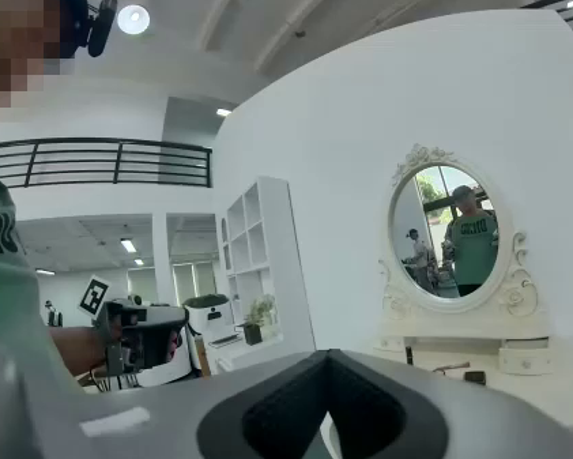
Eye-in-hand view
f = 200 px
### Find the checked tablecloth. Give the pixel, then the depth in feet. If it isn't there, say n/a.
n/a

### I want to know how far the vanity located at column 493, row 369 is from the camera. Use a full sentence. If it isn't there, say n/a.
The distance from the camera to the vanity located at column 493, row 369 is 1.1 feet.

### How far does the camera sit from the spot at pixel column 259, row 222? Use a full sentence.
As far as I can tell, the spot at pixel column 259, row 222 is 4.9 feet from the camera.

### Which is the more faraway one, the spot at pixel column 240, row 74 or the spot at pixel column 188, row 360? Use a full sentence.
Seen from the camera, of the spot at pixel column 240, row 74 and the spot at pixel column 188, row 360 the further one is the spot at pixel column 240, row 74.

